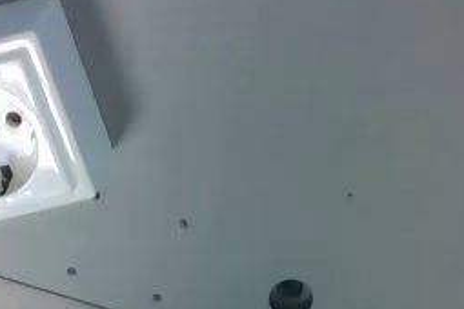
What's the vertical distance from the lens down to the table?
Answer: 0.394 metres
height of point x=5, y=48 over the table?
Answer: 0.047 metres
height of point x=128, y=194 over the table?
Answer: 0.000 metres
